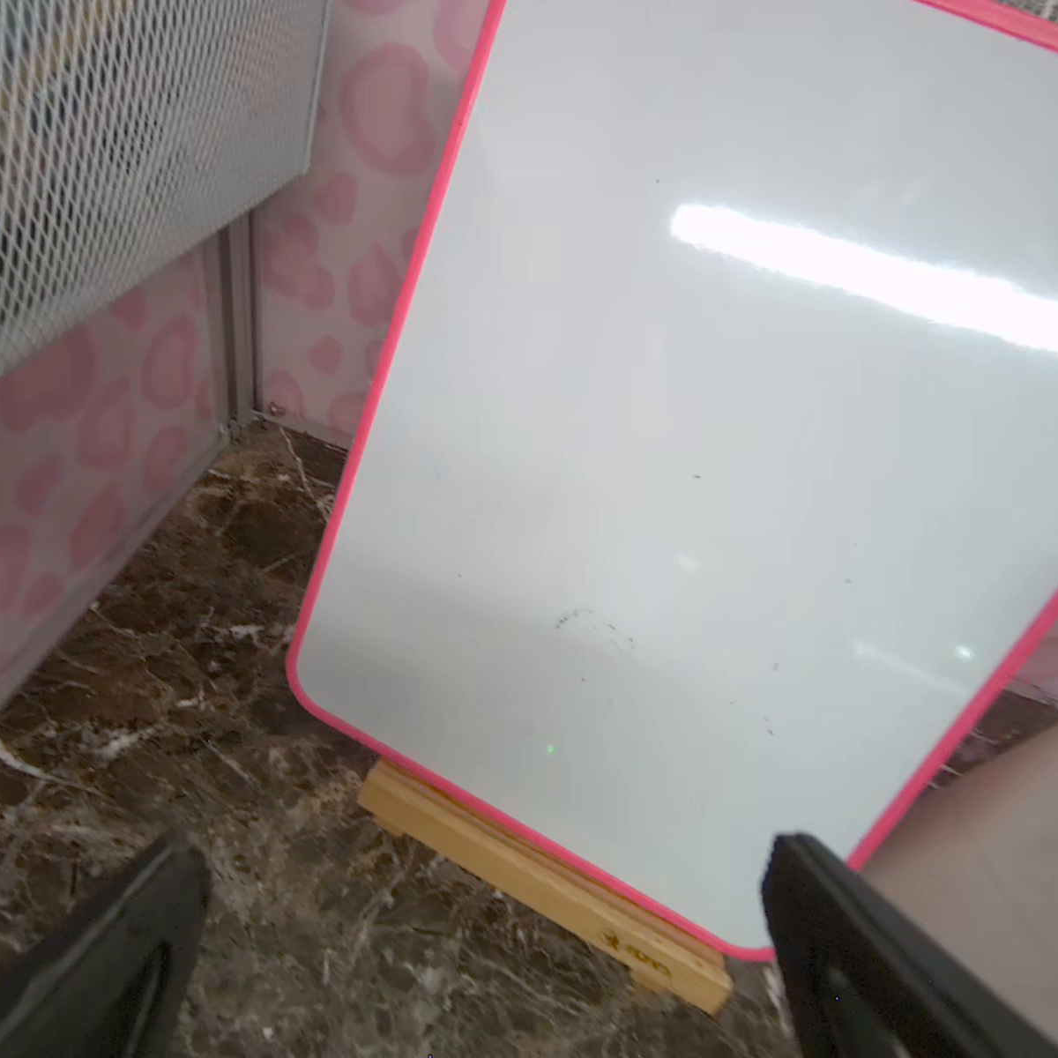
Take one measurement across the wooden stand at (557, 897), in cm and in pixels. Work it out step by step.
Real size ≈ 18.9 cm
Endpoints: (363, 786), (728, 995)
Apparent size = √((728 − 363)² + (995 − 786)²) = 421 px
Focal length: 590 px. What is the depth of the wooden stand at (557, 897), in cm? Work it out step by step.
Distance from the camera = focal length × real size / apparent size = 590 × 18.9 / 421 = 26.5 cm
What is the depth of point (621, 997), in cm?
30.7
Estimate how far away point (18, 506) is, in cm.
36.0
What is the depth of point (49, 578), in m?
0.40
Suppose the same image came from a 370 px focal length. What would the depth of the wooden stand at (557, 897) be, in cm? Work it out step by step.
Distance from the camera = focal length × real size / apparent size = 370 × 18.9 / 421 = 16.6 cm
